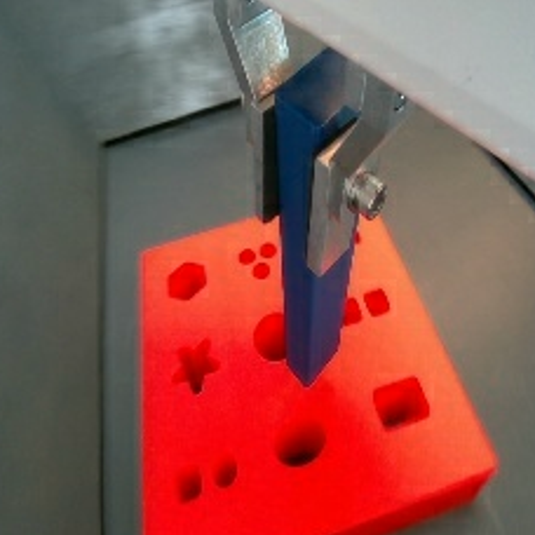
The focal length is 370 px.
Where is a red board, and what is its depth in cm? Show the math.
Position in the image: (254, 477)
Edges: (144, 409), (470, 409)
Span in the image = 470 - 144 = 326 px
Real span ≈ 23.5 cm
Depth = focal length * real span / span in the image = 370 * 23.5 / 326 = 26.7 cm
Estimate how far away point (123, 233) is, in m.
0.447
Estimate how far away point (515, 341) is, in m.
0.336
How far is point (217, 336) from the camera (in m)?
0.301
